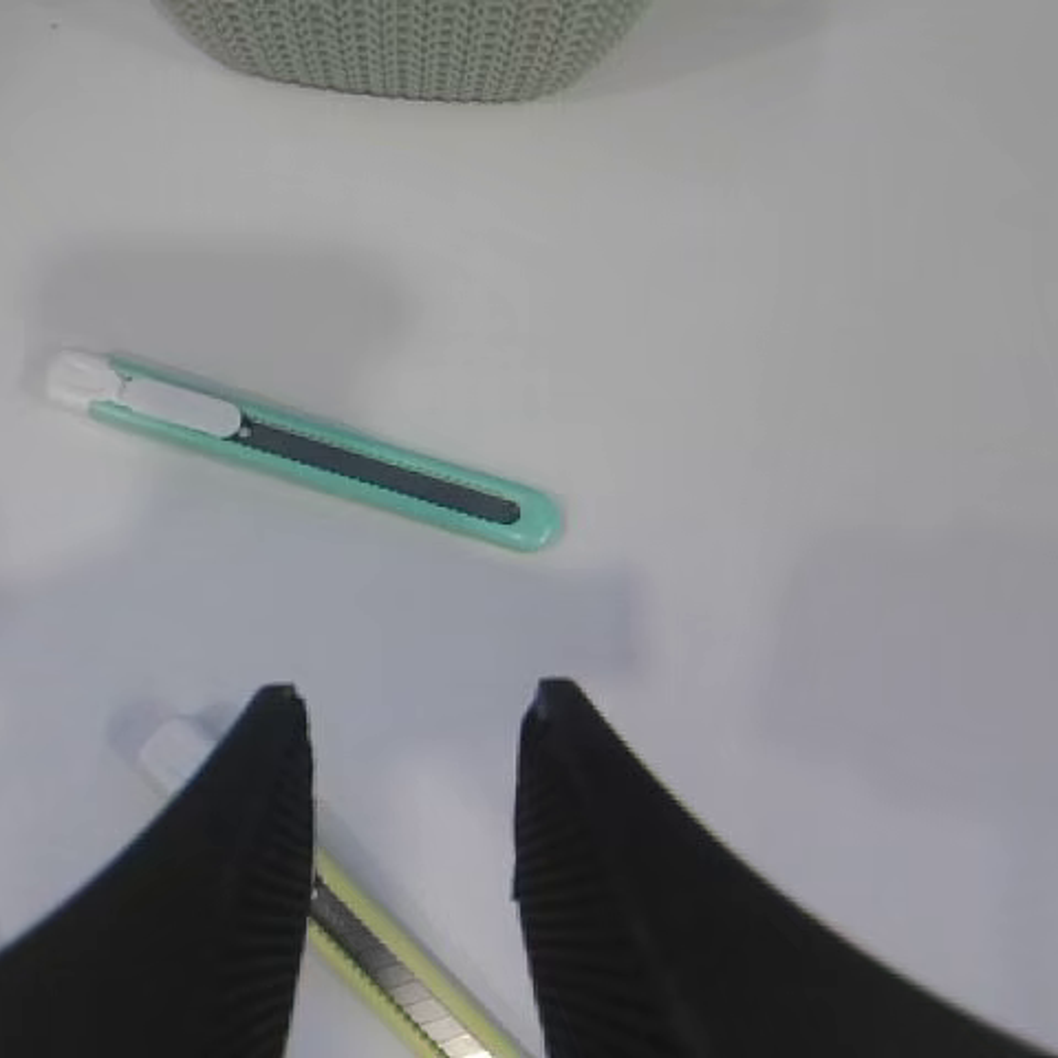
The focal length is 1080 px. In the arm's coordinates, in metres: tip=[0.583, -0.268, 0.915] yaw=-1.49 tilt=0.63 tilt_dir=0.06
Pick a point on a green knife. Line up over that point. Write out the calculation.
Green knife: pixel (307, 452)
Spot straight below the gripper: (390, 711)
Error right in the image ≈ -0.020 m
Error up in the image ≈ 0.061 m
Image right, in the arm's axes = (cos(yaw), sin(yaw)) = (cos(-1.49), sin(-1.49)) = (0.081, -0.997)
Image up, in the arm's axes = (-sin(yaw), cos(yaw)) = (0.997, 0.081)
Move = error right · image right + error up · image up = -0.020 · (0.081, -0.997) + 0.061 · (0.997, 0.081) = (0.059, 0.025) m
New position = tip + move = (0.583, -0.268) + (0.059, 0.025) = (0.642, -0.243) m
Distance to move = √(0.059² + 0.025²) = 0.064 m
Lined up before moving (within 0.02 m)? 0.064 ≥ 0.02, so no
